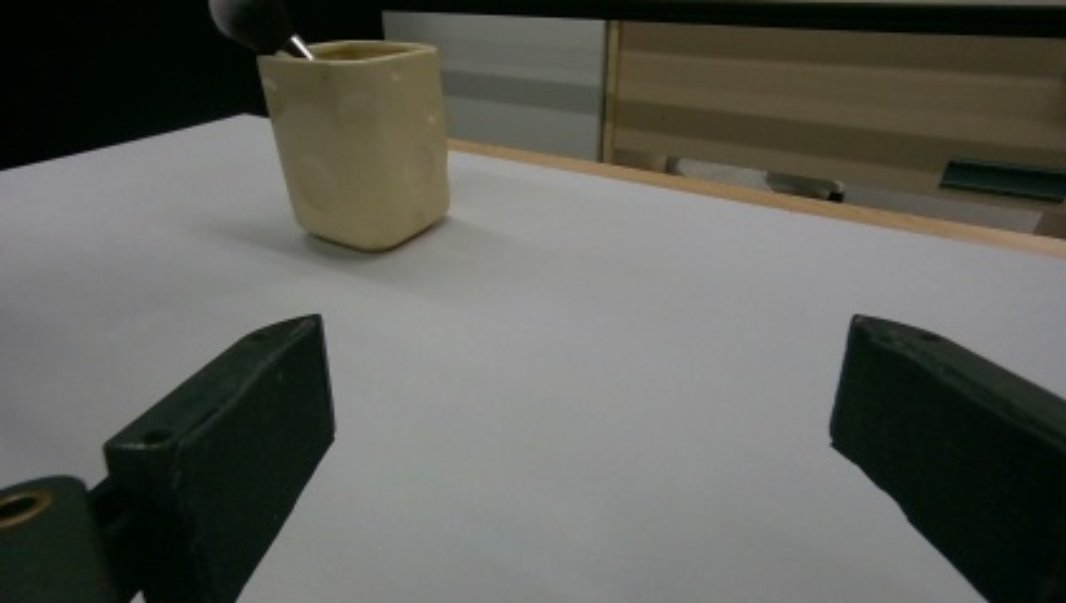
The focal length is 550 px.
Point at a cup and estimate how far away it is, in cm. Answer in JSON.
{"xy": [358, 99], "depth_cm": 28.1}
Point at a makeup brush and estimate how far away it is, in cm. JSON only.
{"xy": [272, 31], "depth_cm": 30.0}
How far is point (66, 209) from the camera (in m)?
0.399
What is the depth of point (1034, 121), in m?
1.071
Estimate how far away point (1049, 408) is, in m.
0.064
